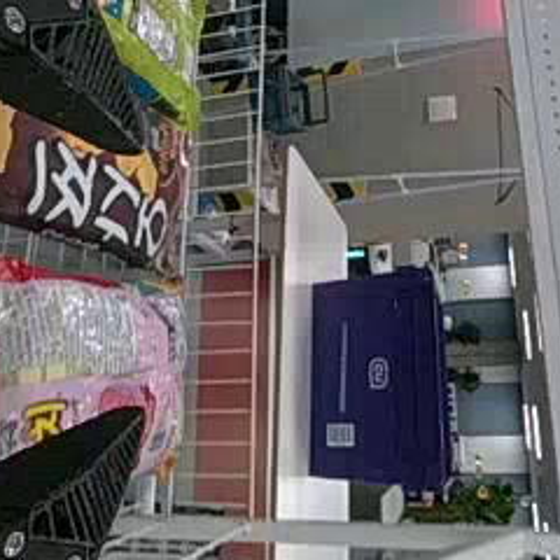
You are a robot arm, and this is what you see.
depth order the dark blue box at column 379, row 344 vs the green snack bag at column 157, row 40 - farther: the dark blue box
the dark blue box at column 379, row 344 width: 33.2 cm
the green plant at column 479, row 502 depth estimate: 798.4 cm
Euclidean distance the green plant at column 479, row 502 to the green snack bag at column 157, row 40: 875.2 cm
